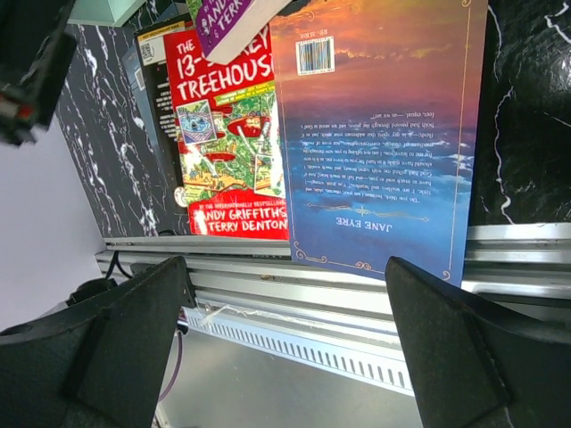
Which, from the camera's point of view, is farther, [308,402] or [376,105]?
[308,402]

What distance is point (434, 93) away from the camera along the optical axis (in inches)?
8.39

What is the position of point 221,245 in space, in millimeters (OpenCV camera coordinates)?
(-91, 37, 471)

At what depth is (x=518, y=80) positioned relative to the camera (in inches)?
8.18

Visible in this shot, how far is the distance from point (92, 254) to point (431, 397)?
34.97 inches

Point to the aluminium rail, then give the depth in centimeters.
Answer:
(348, 291), 35.0 centimeters

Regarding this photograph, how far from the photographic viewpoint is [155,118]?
377 millimetres

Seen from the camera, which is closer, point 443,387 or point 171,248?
point 443,387

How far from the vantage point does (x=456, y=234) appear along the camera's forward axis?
0.233 m

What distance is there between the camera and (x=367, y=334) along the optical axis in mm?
349

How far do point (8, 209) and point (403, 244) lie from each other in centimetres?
80.4

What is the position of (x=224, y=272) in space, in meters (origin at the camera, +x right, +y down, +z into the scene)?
(-0.091, 0.077, 0.494)

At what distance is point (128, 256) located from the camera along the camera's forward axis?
0.698 m

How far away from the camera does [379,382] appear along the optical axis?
0.361 m

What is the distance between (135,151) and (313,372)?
0.414 m

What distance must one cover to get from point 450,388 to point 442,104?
0.572 feet

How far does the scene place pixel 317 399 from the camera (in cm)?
44.0

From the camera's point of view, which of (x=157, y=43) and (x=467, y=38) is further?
(x=157, y=43)
